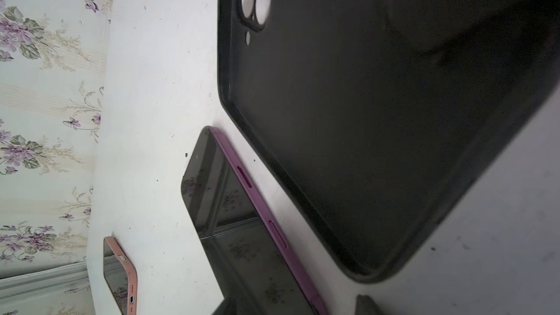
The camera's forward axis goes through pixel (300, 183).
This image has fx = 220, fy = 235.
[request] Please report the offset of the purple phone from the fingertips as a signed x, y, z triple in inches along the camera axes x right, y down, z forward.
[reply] [-0.9, 0.1, 1.5]
